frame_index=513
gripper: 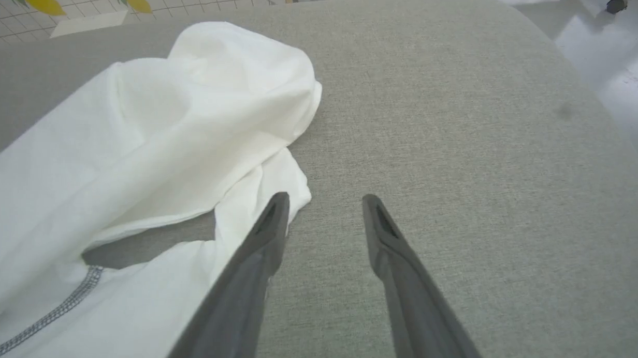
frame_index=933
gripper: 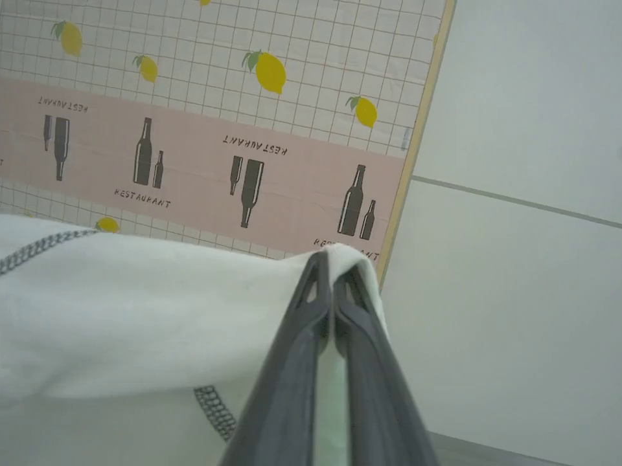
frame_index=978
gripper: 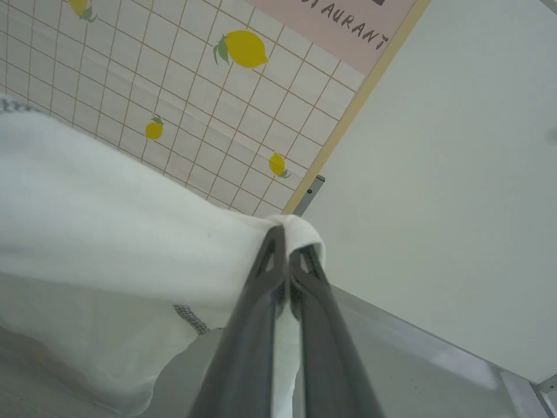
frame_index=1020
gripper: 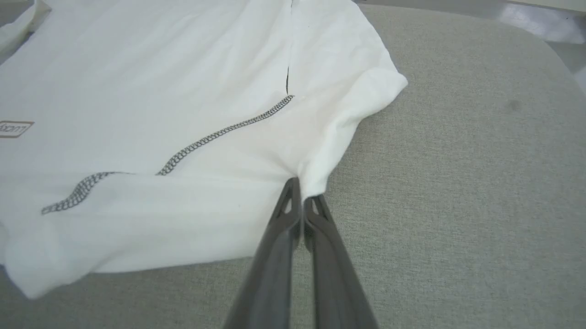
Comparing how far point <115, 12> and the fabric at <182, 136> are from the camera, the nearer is the fabric at <182, 136>.
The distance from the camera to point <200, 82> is 22 centimeters.
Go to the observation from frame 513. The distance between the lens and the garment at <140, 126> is 16 centimeters.
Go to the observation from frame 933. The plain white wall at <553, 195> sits 88 centimeters from the camera.
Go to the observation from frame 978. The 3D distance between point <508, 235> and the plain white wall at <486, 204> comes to 12 centimeters.
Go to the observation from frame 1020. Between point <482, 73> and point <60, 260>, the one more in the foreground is point <60, 260>.
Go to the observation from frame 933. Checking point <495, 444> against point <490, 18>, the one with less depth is point <490, 18>.
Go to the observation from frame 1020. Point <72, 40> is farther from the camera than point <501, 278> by 10 centimeters.
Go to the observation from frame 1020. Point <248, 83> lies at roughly 21 centimeters from the camera.
